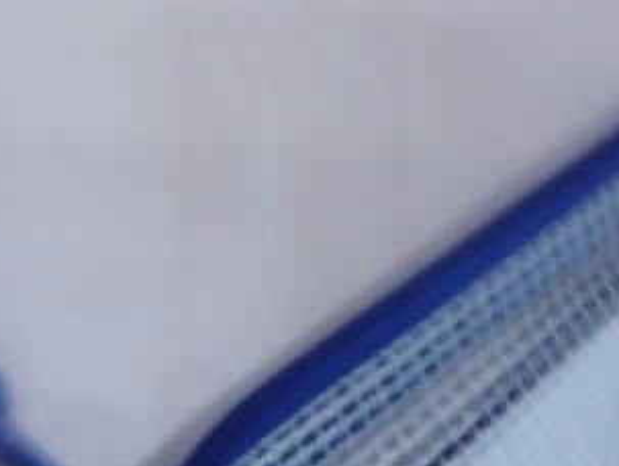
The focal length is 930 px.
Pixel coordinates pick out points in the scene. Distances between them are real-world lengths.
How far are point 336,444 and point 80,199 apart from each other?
0.046 m

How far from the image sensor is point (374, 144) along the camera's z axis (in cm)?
12.9

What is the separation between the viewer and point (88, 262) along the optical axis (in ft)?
0.344

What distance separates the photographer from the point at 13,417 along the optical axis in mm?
98

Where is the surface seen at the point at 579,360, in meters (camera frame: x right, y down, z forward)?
(0.041, 0.019, 0.147)

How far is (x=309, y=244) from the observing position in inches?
4.80

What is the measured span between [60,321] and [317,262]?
0.036m

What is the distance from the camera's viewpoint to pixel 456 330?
5.28 inches

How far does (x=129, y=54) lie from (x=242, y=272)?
0.099 feet

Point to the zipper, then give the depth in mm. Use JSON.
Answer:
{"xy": [460, 278], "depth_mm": 135}

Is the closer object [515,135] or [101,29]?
[101,29]

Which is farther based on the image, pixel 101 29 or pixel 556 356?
pixel 556 356

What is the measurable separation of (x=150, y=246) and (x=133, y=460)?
0.082 ft

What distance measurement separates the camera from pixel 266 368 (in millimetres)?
115

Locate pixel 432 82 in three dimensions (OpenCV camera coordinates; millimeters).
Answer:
(17, -21, 136)

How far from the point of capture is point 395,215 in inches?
5.12

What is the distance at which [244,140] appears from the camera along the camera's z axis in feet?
0.389

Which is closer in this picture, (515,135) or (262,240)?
(262,240)
